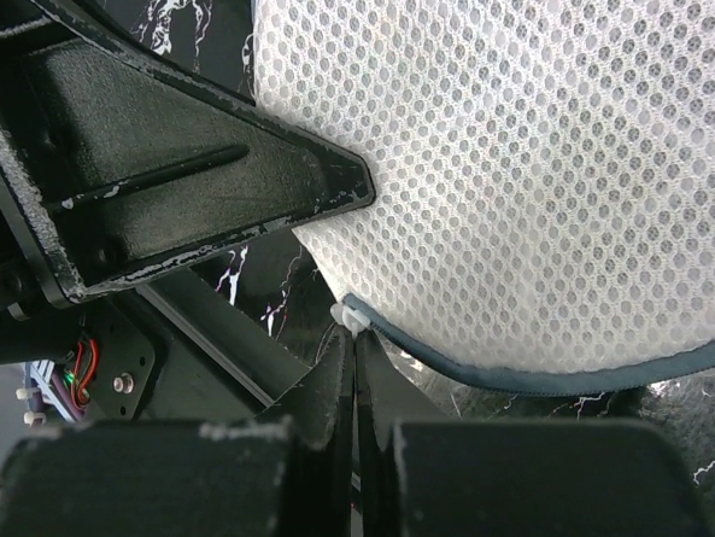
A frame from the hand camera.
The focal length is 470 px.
Q1. Less than 24 cm from the camera: is that where point (603, 384) is?
1. No
2. Yes
A1. 2.

Q2. Distance of point (609, 282) relative to point (227, 163)?
1. 15.7 cm
2. 9.8 cm
3. 40.9 cm
4. 25.4 cm
A2. 2.

Q3. What depth would a depth sensor at the camera report for point (609, 282)?
1. 22.7 cm
2. 46.7 cm
3. 5.3 cm
4. 11.0 cm
A3. 4.

Q4. Distance, point (321, 176) to point (273, 221)?
A4. 1.7 cm

Q5. Q: distance between point (438, 270) and point (634, 75)?
1. 6.4 cm
2. 3.0 cm
A5. 1.

Q6. the camera and point (273, 221) less than 5.6 cm apart?
1. No
2. Yes
A6. 1.

Q7. what is distance of point (321, 176) to the camera
1. 18.8 cm
2. 12.5 cm
3. 28.5 cm
4. 8.2 cm
A7. 2.

